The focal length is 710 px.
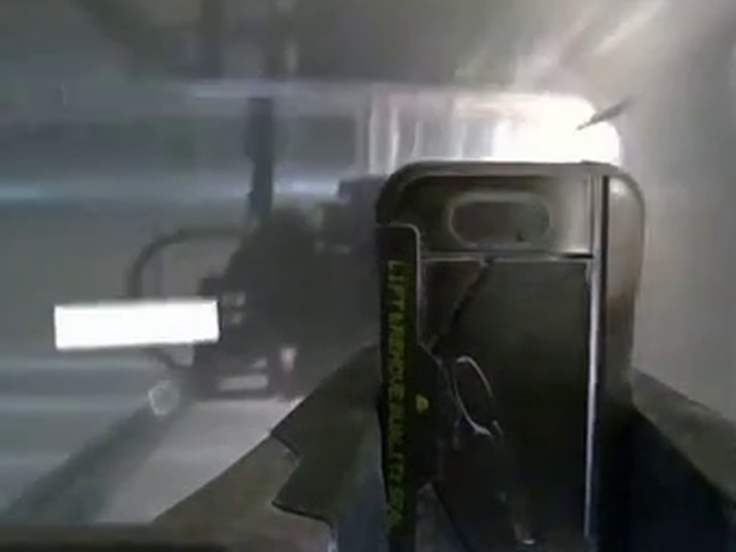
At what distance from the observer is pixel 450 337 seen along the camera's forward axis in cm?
8.9

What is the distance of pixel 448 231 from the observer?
0.09 metres

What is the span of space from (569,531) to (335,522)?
0.116 feet

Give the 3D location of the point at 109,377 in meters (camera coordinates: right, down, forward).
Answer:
(-0.065, 0.025, 0.184)

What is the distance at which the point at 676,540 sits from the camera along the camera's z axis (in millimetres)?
71

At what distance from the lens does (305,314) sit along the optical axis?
0.18 meters

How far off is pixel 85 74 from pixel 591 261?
0.14 metres

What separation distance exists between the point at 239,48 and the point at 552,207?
0.387ft

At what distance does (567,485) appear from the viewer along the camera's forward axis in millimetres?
87

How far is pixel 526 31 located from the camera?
175 mm

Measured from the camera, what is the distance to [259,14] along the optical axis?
17.8 cm

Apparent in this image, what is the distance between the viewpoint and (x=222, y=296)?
18.1 centimetres

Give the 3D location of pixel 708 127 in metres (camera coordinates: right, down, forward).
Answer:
(0.088, -0.038, 0.175)

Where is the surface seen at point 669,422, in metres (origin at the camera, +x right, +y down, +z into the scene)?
(0.034, 0.016, 0.076)

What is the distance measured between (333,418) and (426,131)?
110 millimetres

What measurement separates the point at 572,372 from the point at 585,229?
0.02m

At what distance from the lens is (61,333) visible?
184 millimetres

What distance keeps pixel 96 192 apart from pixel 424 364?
0.403ft
